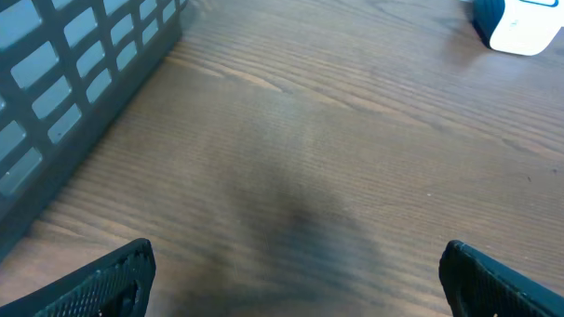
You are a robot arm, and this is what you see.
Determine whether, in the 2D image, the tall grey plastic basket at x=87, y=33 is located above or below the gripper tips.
Above.
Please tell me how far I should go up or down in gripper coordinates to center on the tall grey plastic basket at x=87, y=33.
Up: 5.7 centimeters.
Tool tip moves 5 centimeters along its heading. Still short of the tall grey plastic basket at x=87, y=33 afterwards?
Yes.
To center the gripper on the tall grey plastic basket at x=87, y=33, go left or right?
Left.
